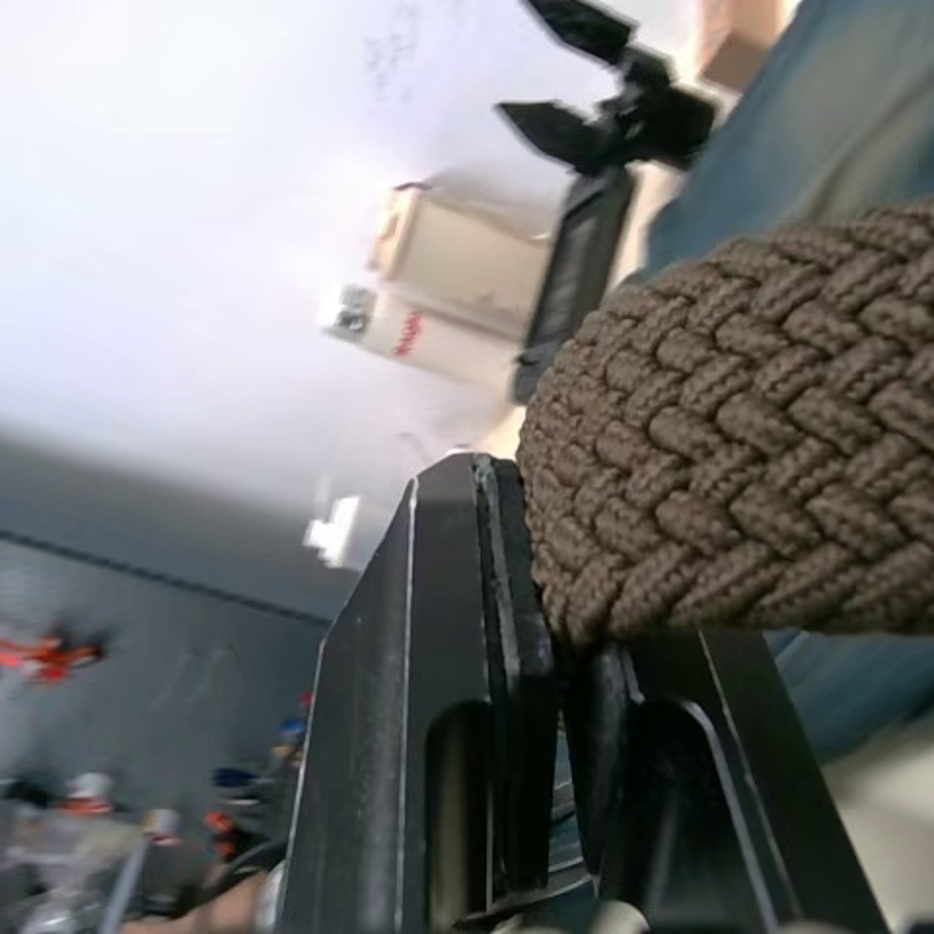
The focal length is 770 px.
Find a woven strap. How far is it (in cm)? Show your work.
Location: (792, 467)
Endpoints: (811, 226), (811, 629)
Span in the image = 629 - 226 = 403 px
Physical span: about 3.1 cm
Distance = focal length * physical span / span in the image = 770 * 3.1 / 403 = 5.9 cm
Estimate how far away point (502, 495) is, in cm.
7.3
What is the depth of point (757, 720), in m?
0.060
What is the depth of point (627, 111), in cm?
49.8
